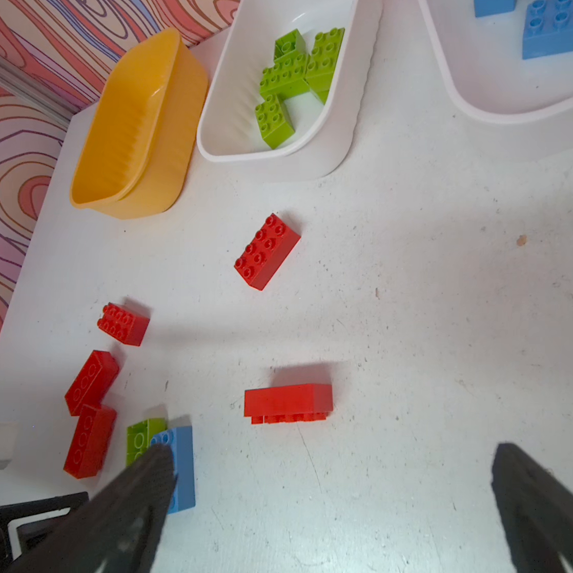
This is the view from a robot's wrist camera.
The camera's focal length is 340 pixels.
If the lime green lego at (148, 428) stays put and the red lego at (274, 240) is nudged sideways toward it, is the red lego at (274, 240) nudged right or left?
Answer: left
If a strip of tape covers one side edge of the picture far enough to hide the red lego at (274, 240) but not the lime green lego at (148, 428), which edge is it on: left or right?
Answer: right
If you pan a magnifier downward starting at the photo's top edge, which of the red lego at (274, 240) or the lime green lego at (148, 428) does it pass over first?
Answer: the red lego
